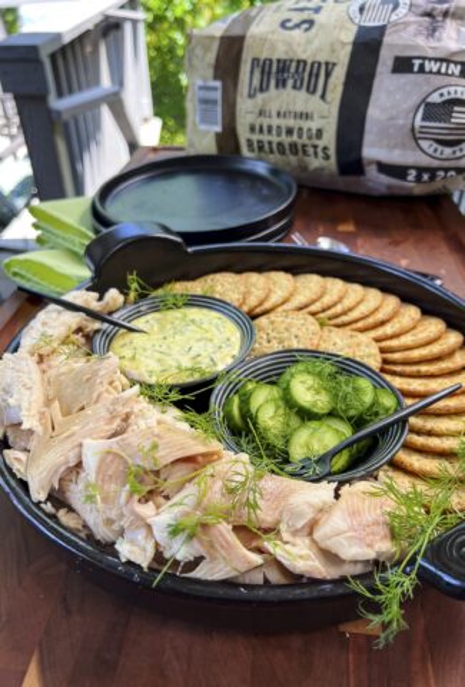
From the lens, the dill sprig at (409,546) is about 439mm away.
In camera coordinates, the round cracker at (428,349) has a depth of 603mm.
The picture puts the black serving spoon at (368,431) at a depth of 487mm.
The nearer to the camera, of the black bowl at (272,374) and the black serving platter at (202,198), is the black bowl.
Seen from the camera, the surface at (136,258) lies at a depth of 656mm.
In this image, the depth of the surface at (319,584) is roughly 436mm.
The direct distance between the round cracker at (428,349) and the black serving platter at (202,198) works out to 326mm.
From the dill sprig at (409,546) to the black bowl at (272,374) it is 162mm.
